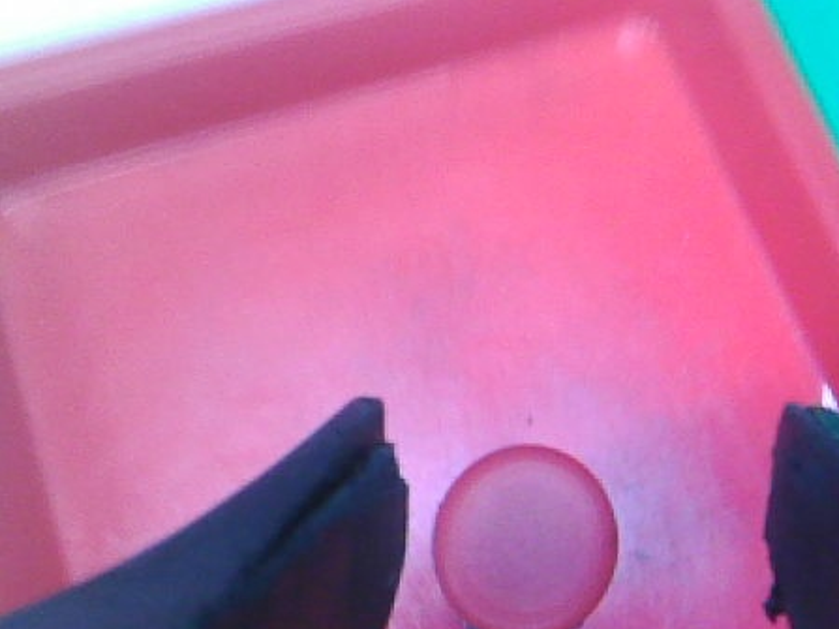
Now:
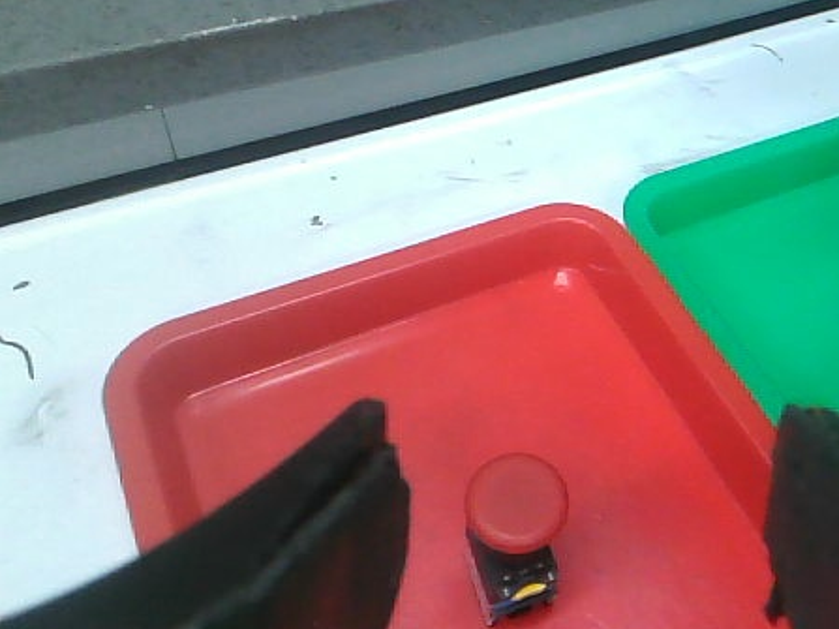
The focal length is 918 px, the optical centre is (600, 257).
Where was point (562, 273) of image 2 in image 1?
[630, 26]
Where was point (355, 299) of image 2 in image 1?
[280, 54]
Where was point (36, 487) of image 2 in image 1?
out of view
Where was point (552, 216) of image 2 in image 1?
out of view
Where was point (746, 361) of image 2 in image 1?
out of view
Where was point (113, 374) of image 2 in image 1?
out of view
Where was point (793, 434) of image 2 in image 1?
on the gripper
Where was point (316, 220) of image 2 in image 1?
out of view
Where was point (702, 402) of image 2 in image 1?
out of view
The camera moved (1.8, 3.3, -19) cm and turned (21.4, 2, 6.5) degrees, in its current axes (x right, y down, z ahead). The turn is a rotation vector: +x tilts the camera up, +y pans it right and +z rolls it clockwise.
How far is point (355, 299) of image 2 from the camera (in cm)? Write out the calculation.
In image 1: (280, 54)
Lens distortion: small
Corrected for the turn = (280, 54) rotated by (-21.4, -2, -6.5) degrees = (243, 440)
Shift in y = 440 - 299 = 141 px
Pixels from centre = 440 - 257 = 183 px
Depth = (focal length × move down - pixels from centre × move ahead) / shift = (918 × 3.3 - 183 × (-19)) / 141 = (3029.4 - (-3477)) / 141 = 6506.4 / 141 = 46.1 cm
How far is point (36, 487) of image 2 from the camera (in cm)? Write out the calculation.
In image 1: out of view, so can't triangulate
Depth by eye ≈ 40.3 cm
